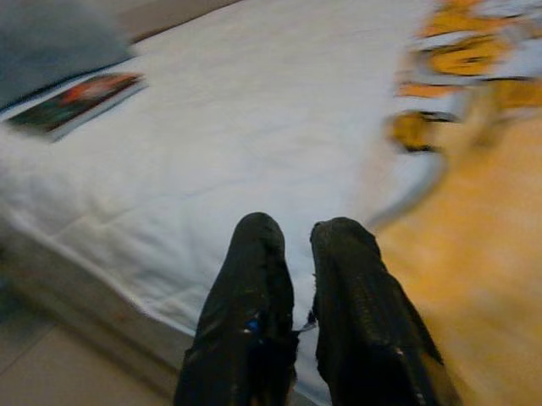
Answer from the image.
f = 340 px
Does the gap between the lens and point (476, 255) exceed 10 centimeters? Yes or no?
Yes.
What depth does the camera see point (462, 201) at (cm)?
About 22.9 centimeters.
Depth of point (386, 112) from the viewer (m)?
About 0.397 meters.
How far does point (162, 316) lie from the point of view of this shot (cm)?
About 36.2 centimeters.
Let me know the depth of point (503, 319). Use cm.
About 17.3 centimeters.
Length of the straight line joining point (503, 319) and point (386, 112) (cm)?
About 27.7 centimeters.
